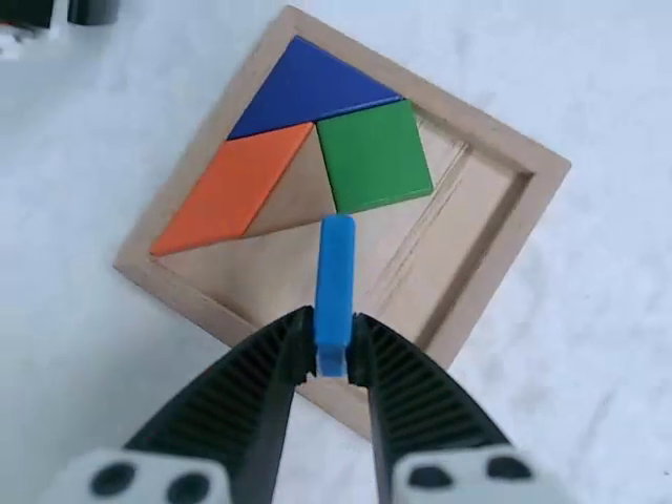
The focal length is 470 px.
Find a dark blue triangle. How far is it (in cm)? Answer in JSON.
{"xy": [310, 89], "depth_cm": 18.4}
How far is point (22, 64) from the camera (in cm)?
19.9
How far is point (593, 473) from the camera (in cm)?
17.0
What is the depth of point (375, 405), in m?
0.095
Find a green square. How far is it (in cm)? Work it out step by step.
Pixel: (372, 159)
Opposite edges: (326, 169), (422, 145)
Size in the image = sqrt((422 - 326)**2 + (169 - 145)**2) = 99 px
Actual size ~ 3.7 cm
Depth = focal length * actual size / size in the image = 470 * 3.7 / 99 = 17.6 cm
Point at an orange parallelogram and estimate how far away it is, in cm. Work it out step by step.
Pixel: (236, 195)
Opposite edges: (206, 169), (261, 208)
Size in the image = sqrt((261 - 206)**2 + (208 - 169)**2) = 67 px
Actual size ~ 2.7 cm
Depth = focal length * actual size / size in the image = 470 * 2.7 / 67 = 18.9 cm
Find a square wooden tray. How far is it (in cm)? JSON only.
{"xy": [463, 118], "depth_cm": 18.4}
